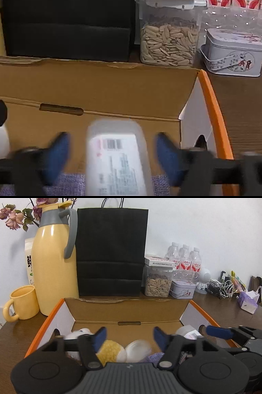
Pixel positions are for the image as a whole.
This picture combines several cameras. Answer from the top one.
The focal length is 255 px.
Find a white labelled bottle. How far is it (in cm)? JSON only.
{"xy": [118, 167], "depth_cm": 14.4}
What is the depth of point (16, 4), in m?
0.456
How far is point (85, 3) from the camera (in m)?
0.432
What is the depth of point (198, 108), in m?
0.235
